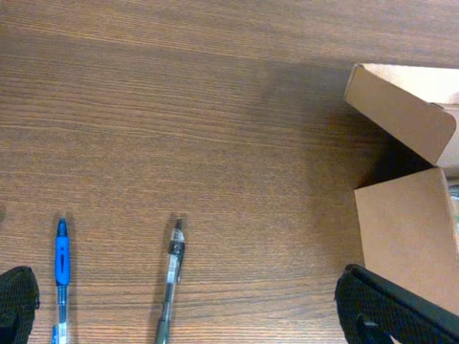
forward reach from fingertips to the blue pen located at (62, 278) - 4.9 inches.
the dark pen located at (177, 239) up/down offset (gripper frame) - Down by 4.3 inches.
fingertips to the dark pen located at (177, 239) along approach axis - 6.3 inches.
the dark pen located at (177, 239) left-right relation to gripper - Left.
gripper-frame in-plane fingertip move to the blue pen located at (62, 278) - Left by 4.3 inches, down by 4.8 inches.
